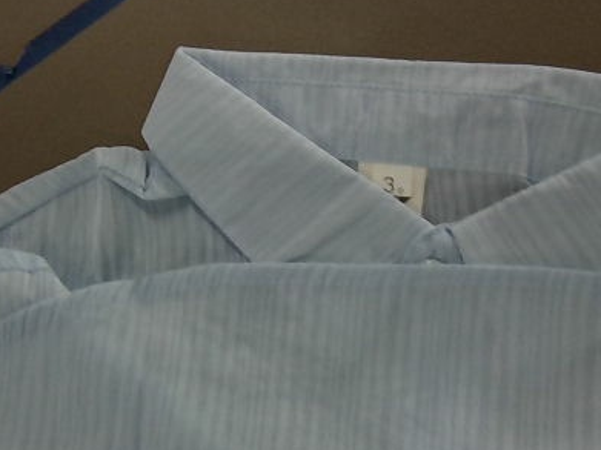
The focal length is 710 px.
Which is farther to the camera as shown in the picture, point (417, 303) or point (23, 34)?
point (23, 34)

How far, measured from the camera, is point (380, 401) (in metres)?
0.266

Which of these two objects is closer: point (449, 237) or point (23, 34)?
point (449, 237)

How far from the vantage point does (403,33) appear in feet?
0.913

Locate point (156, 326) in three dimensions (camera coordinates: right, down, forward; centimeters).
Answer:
(-5.6, 4.0, 27.5)

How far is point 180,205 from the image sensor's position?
28.0cm

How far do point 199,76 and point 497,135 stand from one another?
0.383ft

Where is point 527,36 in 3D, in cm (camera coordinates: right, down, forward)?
(8.6, -7.2, 27.5)

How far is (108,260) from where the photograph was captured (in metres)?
0.280

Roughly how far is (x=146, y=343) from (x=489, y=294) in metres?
0.131

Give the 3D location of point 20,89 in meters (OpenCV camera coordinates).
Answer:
(-0.116, -0.056, 0.288)

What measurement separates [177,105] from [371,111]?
0.250 feet

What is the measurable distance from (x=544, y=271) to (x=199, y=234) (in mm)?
130

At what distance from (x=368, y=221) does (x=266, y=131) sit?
0.174 ft

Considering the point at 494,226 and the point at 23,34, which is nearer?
the point at 494,226

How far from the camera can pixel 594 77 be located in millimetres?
269

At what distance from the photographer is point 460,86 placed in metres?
0.273

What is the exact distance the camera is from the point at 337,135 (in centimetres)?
27.6

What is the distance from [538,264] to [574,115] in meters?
0.057

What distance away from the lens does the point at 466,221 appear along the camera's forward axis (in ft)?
0.883

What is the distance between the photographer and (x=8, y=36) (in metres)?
0.290
